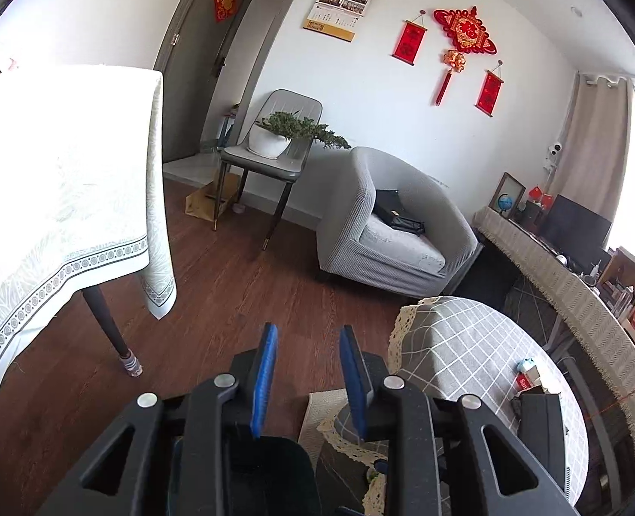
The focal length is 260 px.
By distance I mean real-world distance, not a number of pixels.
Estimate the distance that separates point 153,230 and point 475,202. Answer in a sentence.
As the crow flies, point 153,230 to point 475,202 is 188.7 cm.
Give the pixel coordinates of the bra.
The camera can't see the bra from here.
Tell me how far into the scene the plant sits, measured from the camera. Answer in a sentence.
As far as I can tell, the plant is 120.2 cm from the camera.
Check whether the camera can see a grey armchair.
yes
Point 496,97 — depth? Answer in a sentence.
Point 496,97 sits 122.2 cm from the camera.
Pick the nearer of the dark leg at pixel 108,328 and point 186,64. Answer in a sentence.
Looking at the dark leg at pixel 108,328 and point 186,64, what sits nearer the lens is the dark leg at pixel 108,328.
